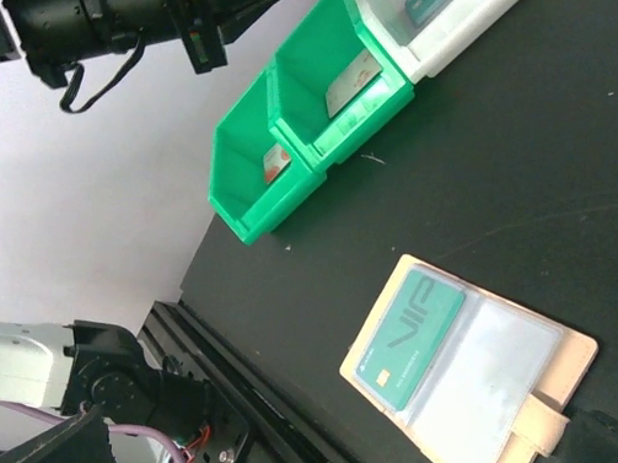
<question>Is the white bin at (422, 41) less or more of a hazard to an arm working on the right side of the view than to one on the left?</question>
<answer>more</answer>
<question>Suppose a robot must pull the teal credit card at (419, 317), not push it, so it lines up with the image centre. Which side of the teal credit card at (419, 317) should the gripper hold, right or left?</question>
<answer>left</answer>
